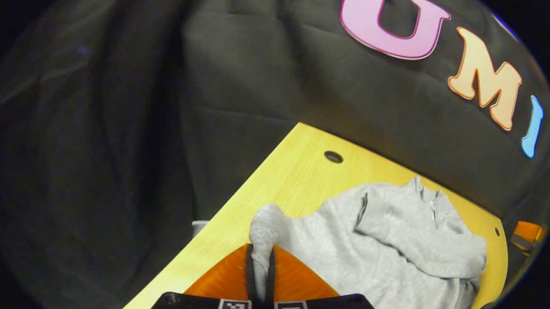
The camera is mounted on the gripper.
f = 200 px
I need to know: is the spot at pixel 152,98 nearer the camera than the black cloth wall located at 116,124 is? nope
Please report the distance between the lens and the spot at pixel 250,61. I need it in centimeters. It's roughly 49.4 centimeters from the lens.
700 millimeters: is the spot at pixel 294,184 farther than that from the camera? nope
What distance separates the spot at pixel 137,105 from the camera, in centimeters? That's 41.6 centimeters.
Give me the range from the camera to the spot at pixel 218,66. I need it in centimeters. The camera is 49.6 centimeters from the spot at pixel 218,66.
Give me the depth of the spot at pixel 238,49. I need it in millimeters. About 472 millimeters from the camera.
